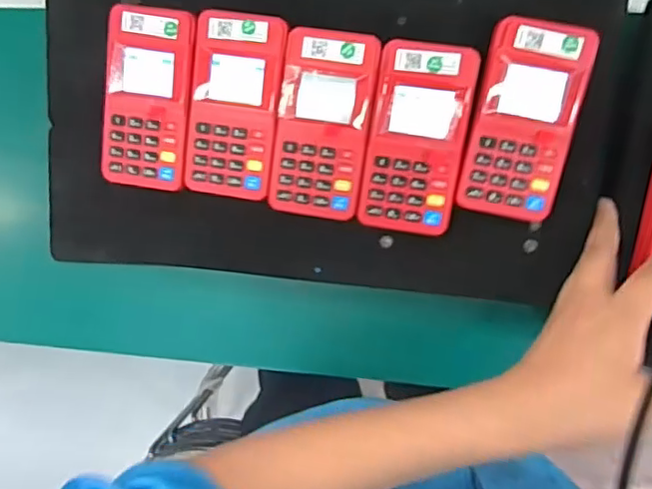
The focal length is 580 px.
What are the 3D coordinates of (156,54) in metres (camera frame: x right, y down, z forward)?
(-0.117, -0.131, 0.395)

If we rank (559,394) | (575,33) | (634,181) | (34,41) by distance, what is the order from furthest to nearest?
(34,41), (634,181), (575,33), (559,394)

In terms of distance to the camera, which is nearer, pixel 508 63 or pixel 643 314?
pixel 643 314

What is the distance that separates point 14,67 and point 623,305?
1.807 ft

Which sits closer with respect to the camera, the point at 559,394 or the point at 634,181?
the point at 559,394

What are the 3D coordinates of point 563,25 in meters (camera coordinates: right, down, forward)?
(0.146, -0.135, 0.363)

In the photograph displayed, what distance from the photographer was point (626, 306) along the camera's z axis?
33.5 cm

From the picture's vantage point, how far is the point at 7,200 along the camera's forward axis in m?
0.575

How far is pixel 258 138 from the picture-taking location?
0.397m

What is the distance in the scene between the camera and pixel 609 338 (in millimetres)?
326

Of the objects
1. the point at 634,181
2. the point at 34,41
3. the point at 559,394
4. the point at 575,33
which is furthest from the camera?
the point at 34,41

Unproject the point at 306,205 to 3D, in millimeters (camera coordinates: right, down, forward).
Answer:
(-14, -28, 404)

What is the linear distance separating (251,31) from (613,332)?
0.287m

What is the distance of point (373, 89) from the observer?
0.379 meters

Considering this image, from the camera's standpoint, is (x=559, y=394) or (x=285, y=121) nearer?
(x=559, y=394)

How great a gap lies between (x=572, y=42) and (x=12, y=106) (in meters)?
0.493

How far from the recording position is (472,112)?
14.89 inches

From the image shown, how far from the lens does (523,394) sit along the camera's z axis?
0.331 metres

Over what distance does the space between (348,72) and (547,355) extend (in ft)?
0.699

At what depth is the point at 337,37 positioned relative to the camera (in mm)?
374

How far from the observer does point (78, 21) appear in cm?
46.9

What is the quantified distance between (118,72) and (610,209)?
13.77 inches

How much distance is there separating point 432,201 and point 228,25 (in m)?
0.180
